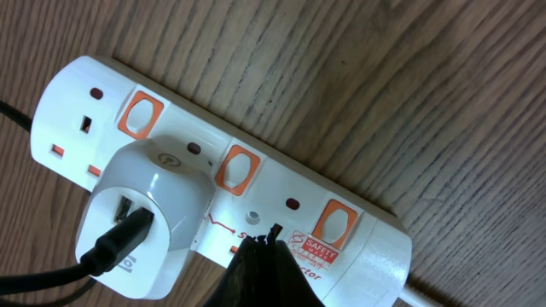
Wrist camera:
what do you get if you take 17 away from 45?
28
depth from camera for the white adapter at (165, 228)
Use a full sentence.
The white adapter at (165, 228) lies at roughly 0.10 m from the camera.
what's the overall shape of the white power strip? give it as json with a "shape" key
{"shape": "long rectangle with rounded ends"}
Would you say the spot at (514, 99) lies more than 0.24 m from where the camera is? Write 1 for yes and 0 for no.
0
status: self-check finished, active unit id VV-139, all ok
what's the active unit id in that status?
it's VV-139
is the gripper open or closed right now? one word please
closed
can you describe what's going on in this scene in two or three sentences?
a white power strip with orange-red switches lies diagonally on a brown wood-grain surface. a chunky white plug is in one of its sockets, with a black cable attached to it. the dark tips of a gripper poke in from the bottom edge.
What's the camera's distance to the spot at (84, 139)? Use a full sentence.
Measured from the camera, the spot at (84, 139) is 0.14 m away.
